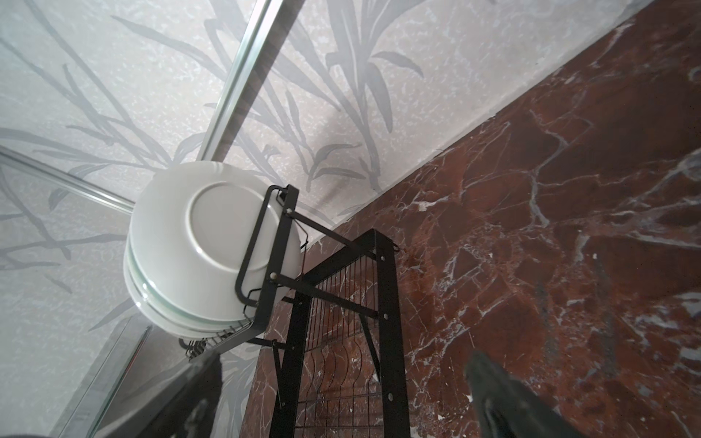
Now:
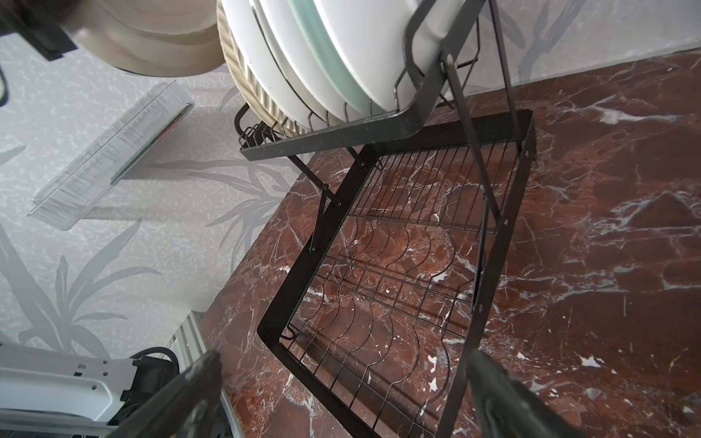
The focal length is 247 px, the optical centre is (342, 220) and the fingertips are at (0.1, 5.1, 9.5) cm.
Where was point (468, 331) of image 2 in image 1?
[385, 424]
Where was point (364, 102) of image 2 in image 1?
[236, 321]
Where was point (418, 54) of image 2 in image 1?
[251, 285]
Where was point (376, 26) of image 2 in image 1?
[218, 293]
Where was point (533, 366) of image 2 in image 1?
[448, 422]
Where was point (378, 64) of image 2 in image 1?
[229, 306]
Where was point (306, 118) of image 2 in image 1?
[217, 336]
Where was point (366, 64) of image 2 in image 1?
[222, 310]
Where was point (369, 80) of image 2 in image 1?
[228, 315]
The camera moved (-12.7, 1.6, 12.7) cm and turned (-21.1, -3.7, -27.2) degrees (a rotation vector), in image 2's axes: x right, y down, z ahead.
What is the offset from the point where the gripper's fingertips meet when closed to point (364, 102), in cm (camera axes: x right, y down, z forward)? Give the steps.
Same point in image 1: (236, 321)
Lens distortion: small
With the camera's turn undone = (236, 321) rotated by (21.1, 3.7, 27.2) degrees = (246, 176)
Disparity in x = 246 - 364 = -118 px
Pixels from centre = 246 - 342 = -96 px
Depth = (focal length · move right - pixels from centre · move ahead) / disparity = (247 · (-12.7) - (-96) · 12.7) / (-118) = (-3136.9 - (-1219.2)) / (-118) = -1917.7 / (-118) = 16.3 cm
Right of the camera ≈ 1.5 cm
Down from the camera ≈ -7.3 cm
Offset = (right, down, depth) - fingertips = (1.5, -7.3, 16.3) - (0.1, 5.1, 9.5) = (1.4, -12.4, 6.8) cm
If I closed now, would that point be between the fingertips? no
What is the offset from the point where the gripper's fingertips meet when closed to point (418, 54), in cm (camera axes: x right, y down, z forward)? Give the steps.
Same point in image 1: (251, 285)
Lens distortion: small
With the camera's turn undone = (251, 285) rotated by (21.1, 3.7, 27.2) degrees = (270, 151)
Disparity in x = 270 - 418 = -148 px
Pixels from centre = 270 - 342 = -72 px
Depth = (focal length · move right - pixels from centre · move ahead) / disparity = (247 · (-12.7) - (-72) · 12.7) / (-148) = (-3136.9 - (-914.4)) / (-148) = -2222.5 / (-148) = 15.0 cm
Right of the camera ≈ 4.7 cm
Down from the camera ≈ -9.4 cm
Offset = (right, down, depth) - fingertips = (4.7, -9.4, 15.0) - (0.1, 5.1, 9.5) = (4.6, -14.5, 5.5) cm
If I closed now, would that point be between the fingertips? no
